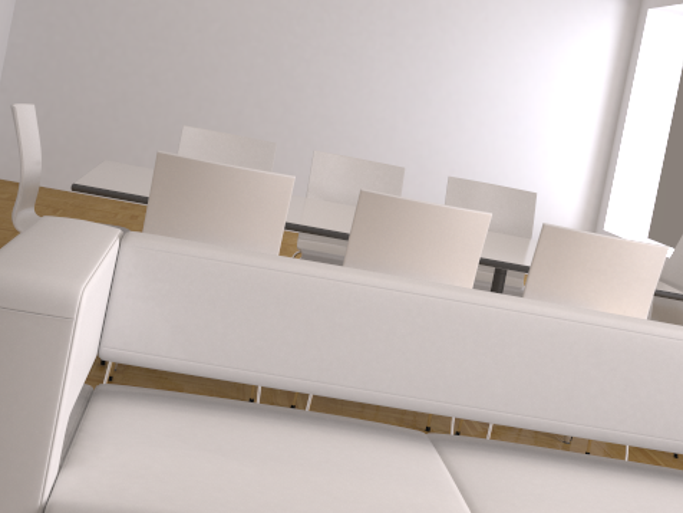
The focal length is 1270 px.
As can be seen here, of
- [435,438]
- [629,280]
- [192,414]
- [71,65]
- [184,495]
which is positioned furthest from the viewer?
[71,65]

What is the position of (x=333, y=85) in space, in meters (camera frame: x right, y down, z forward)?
(-0.07, -1.45, 10.71)

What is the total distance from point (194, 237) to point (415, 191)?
6.61 m

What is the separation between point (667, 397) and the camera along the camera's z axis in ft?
9.29

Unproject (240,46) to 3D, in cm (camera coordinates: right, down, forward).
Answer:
(-85, -175, 1060)

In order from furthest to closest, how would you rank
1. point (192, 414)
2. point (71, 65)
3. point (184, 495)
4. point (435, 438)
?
point (71, 65), point (435, 438), point (192, 414), point (184, 495)

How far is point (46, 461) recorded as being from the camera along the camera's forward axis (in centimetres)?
210

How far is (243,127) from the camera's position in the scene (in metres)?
10.7

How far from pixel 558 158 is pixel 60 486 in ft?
30.2

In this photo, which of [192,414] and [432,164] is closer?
[192,414]

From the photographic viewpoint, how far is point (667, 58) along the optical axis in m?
10.7

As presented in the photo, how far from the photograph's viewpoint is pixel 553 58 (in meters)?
10.8

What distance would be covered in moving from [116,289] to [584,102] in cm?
874

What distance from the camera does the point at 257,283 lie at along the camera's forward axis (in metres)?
2.73

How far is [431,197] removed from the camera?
35.9 ft

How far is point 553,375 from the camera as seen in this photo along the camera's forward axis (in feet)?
9.20

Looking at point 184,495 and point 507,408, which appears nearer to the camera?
point 184,495

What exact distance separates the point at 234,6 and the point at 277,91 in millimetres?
791

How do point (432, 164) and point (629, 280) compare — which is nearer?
point (629, 280)

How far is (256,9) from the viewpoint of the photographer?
34.7ft

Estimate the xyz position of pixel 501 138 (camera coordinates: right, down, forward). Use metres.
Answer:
(1.38, -1.01, 10.90)

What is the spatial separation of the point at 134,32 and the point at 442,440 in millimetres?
8176

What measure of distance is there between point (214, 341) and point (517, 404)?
67 centimetres
